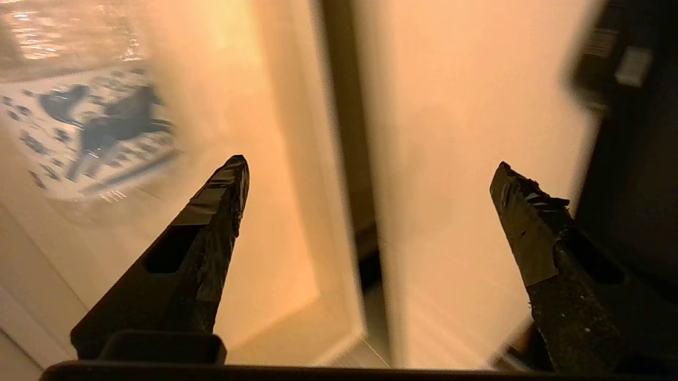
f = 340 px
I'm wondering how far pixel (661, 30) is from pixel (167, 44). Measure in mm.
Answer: 332 millimeters
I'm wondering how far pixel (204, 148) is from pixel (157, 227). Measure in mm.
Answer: 61 millimeters
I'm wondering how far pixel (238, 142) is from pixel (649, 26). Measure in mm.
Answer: 305 millimeters
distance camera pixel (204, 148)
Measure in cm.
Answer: 21.8 centimeters
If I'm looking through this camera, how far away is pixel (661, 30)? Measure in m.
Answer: 0.242 meters
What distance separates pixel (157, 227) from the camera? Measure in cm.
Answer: 22.3 centimeters
